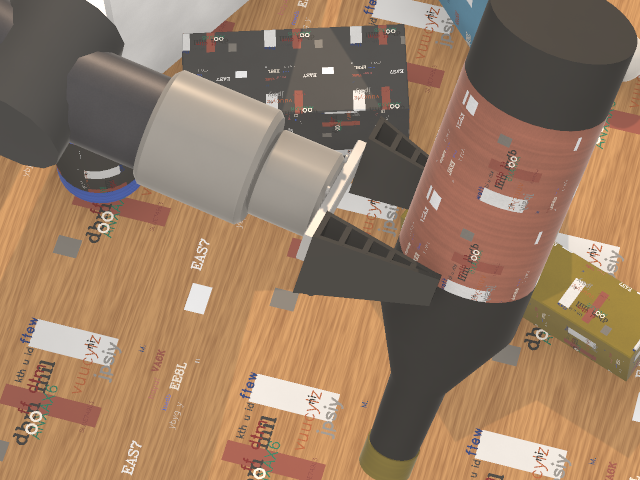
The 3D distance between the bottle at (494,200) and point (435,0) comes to 2 feet.
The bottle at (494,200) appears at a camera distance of 4 feet.
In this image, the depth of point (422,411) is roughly 5 feet.
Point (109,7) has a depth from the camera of 6 feet.
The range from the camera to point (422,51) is 6 feet.
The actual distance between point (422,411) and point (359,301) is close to 1 foot.
